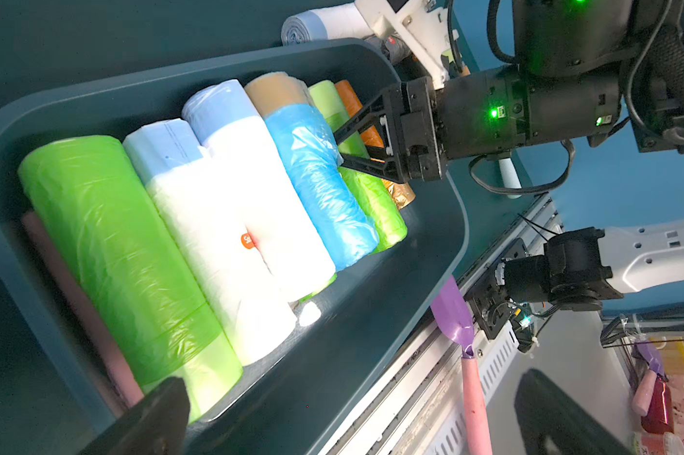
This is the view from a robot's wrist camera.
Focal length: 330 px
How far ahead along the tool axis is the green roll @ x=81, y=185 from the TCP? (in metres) 0.080
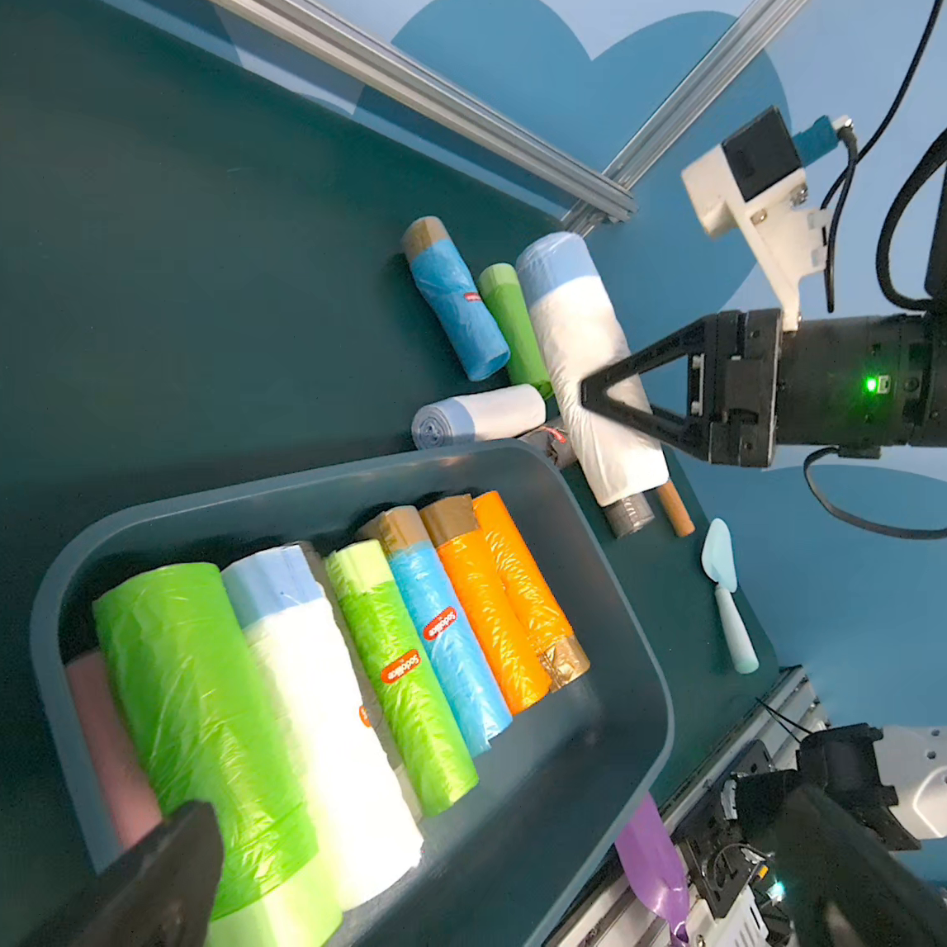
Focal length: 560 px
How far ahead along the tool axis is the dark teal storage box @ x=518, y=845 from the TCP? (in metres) 0.150
